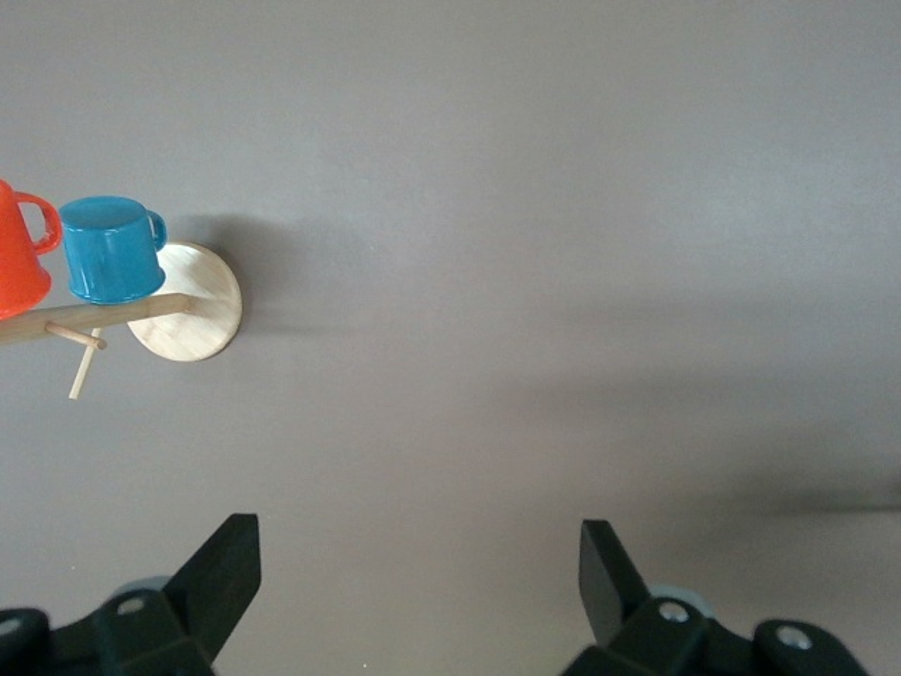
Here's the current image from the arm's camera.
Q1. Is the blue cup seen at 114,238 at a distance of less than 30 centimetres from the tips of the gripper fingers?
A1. no

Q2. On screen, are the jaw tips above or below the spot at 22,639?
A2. above

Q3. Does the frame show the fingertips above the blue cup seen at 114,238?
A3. no

